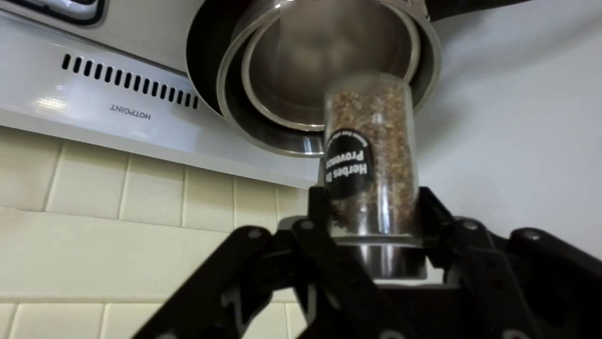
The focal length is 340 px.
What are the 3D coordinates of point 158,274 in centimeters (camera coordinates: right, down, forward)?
(-19.1, 13.6, 45.5)

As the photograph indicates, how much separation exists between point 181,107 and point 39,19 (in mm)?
180

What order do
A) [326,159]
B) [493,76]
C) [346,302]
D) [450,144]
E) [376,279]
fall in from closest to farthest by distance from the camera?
[346,302] → [376,279] → [326,159] → [493,76] → [450,144]

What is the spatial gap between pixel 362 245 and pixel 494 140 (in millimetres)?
392

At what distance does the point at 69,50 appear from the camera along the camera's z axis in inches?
16.41

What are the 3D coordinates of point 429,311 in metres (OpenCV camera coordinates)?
(0.032, 0.036, 0.087)

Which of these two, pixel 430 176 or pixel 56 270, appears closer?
pixel 56 270

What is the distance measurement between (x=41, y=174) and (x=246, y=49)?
13.10 inches

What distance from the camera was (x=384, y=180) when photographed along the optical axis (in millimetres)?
145

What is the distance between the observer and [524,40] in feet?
1.42

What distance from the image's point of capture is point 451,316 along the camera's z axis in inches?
3.38

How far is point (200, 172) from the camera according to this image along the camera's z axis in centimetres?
58.0

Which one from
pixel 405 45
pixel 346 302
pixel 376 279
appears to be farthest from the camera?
pixel 405 45

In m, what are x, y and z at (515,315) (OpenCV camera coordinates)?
(0.046, 0.031, 0.075)

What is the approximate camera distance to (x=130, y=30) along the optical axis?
0.43m

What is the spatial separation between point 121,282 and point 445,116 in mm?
497

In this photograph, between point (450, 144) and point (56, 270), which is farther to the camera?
point (450, 144)

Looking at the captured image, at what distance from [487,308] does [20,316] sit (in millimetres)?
465

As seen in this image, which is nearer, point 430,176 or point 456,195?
point 456,195

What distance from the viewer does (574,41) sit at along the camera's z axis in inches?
15.35

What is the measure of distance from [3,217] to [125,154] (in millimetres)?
165

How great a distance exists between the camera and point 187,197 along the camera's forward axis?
0.54 meters

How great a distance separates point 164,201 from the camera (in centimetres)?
51.9
